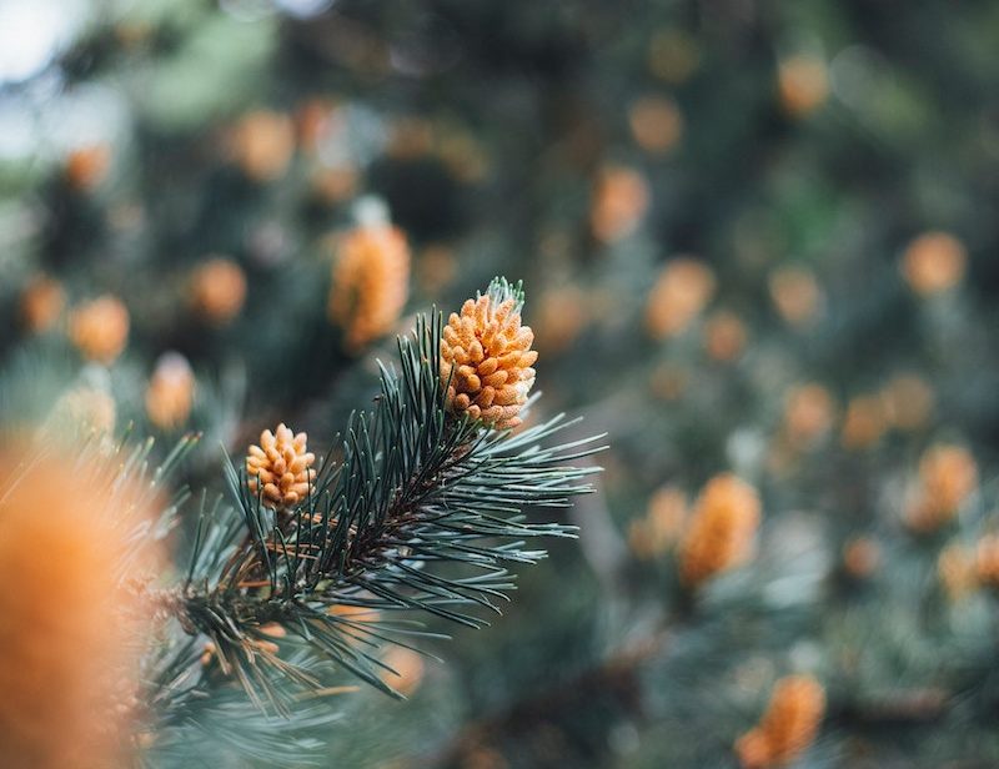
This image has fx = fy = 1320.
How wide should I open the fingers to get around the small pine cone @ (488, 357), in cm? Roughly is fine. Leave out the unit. 2
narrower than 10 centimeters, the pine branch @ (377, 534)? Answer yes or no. Yes.
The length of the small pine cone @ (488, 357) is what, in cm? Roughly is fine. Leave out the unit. 3
